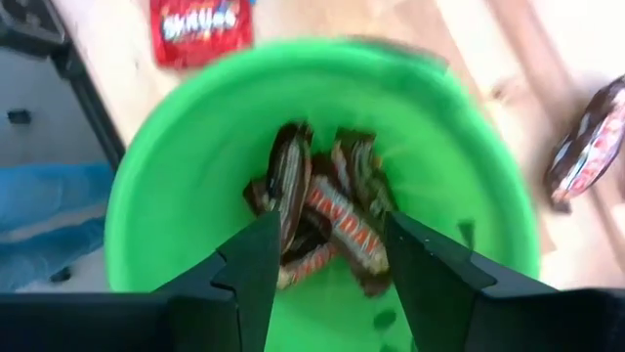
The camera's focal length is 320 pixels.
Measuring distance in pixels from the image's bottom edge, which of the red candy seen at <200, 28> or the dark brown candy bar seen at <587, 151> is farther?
the red candy

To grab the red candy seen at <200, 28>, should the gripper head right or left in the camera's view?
left

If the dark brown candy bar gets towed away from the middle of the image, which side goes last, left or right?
left

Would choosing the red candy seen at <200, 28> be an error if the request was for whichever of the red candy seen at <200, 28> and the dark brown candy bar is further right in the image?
yes

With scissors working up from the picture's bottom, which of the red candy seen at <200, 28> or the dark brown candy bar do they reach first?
the dark brown candy bar

